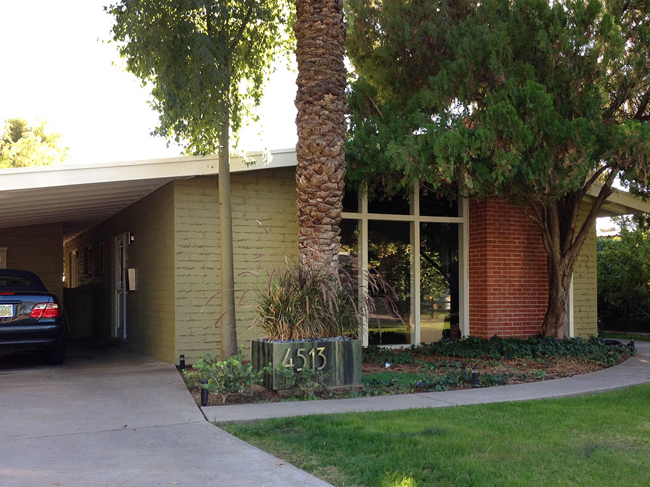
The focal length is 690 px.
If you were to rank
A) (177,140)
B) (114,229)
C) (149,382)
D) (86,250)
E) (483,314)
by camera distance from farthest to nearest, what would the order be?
(86,250), (114,229), (483,314), (177,140), (149,382)

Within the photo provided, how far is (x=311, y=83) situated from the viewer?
9.00 meters

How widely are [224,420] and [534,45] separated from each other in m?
6.77

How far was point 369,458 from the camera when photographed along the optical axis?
189 inches

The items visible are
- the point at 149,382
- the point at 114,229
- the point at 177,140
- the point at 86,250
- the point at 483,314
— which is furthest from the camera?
the point at 86,250

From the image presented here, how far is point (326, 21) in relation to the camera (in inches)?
354

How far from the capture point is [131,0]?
8.84 m

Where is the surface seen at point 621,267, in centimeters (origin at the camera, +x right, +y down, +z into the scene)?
(666, 54, 1537)

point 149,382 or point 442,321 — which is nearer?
point 149,382

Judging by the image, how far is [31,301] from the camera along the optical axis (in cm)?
935

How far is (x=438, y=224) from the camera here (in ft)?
41.4

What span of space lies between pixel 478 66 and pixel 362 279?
11.8ft

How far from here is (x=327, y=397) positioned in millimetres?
7389

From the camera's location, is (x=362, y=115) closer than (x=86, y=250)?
Yes

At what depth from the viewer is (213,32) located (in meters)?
9.50

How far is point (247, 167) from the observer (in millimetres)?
10064

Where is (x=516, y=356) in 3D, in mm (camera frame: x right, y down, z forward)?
(2892, 1706, 10350)

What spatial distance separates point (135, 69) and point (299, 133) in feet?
8.78

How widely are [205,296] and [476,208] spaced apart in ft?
17.3

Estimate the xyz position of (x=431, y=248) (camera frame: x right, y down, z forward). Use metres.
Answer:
(1.94, 0.09, 12.51)

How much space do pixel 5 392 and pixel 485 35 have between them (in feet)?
25.1

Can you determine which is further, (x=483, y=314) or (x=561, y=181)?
(x=483, y=314)

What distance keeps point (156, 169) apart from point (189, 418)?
4.37 meters
